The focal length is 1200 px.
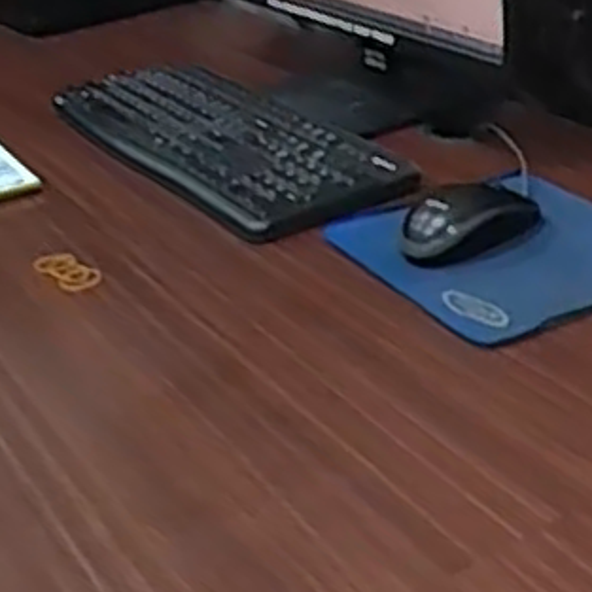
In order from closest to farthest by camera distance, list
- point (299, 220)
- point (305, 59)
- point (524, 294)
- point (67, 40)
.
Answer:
1. point (524, 294)
2. point (299, 220)
3. point (305, 59)
4. point (67, 40)

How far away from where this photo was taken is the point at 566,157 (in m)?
0.949

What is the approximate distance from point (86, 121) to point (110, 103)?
1.78 inches

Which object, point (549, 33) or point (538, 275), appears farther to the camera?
point (549, 33)

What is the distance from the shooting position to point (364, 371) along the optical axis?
697 mm

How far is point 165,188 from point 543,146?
31.0 cm

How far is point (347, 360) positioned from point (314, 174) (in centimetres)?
26.1

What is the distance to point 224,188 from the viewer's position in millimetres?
939

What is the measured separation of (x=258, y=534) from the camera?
57.5 cm

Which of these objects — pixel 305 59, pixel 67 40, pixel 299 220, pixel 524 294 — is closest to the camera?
pixel 524 294

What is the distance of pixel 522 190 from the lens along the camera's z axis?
86.8 cm

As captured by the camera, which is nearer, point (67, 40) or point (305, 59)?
point (305, 59)

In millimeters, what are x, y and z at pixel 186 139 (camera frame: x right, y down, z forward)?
(-95, -137, 1046)

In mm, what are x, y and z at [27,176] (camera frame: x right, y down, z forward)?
(-233, -104, 1055)

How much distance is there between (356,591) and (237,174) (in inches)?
19.32

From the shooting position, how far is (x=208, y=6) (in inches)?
66.15

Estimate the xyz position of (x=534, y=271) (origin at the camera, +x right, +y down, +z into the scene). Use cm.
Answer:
(15.2, -1.6, 75.9)

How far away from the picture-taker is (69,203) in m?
1.013

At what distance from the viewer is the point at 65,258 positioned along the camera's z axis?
2.809 ft

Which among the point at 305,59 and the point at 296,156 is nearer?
the point at 296,156

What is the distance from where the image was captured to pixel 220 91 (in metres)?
1.158

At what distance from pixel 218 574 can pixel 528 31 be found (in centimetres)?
65.4

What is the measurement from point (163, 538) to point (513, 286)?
0.278m
